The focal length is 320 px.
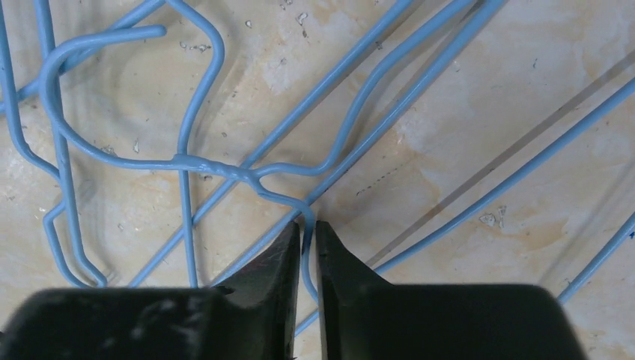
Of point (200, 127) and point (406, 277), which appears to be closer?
point (200, 127)

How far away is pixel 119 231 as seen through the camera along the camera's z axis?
0.161m

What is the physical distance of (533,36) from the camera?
11.0 cm

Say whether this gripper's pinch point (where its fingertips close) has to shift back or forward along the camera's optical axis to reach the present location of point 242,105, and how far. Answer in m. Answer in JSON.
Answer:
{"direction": "back", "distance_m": 0.021}

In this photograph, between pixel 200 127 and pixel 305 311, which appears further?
pixel 305 311

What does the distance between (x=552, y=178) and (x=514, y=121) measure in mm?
32

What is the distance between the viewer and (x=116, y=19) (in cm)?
11.6

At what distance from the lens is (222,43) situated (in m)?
0.117

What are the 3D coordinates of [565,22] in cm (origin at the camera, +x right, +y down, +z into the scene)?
(8.3, -5.4, 10.7)

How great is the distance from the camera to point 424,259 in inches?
6.16

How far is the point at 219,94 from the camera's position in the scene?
0.414ft

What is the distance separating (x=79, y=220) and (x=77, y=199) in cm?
1.3

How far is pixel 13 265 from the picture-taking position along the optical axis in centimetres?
17.6

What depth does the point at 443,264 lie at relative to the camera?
0.157 m

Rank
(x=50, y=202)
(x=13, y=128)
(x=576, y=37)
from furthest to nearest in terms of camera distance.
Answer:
(x=50, y=202), (x=13, y=128), (x=576, y=37)

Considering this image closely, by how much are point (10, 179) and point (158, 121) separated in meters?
0.084

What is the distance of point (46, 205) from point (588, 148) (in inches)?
9.58

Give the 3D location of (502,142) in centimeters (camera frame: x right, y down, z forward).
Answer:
(7.3, -1.6, 12.8)

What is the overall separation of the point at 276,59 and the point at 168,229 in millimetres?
98

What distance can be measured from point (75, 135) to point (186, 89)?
5.1cm

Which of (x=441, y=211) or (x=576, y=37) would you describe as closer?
(x=576, y=37)

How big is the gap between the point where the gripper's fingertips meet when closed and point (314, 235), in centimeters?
0.7

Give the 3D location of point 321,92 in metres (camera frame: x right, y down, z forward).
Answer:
(0.001, -0.034, 0.123)

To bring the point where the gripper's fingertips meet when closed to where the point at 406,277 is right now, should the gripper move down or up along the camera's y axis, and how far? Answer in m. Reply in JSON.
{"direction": "down", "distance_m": 0.028}

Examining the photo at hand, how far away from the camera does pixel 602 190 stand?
13.4 cm

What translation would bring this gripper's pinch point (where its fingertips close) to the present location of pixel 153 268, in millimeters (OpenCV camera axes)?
(-83, 25, 21)

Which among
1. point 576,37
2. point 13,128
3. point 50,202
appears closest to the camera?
point 576,37
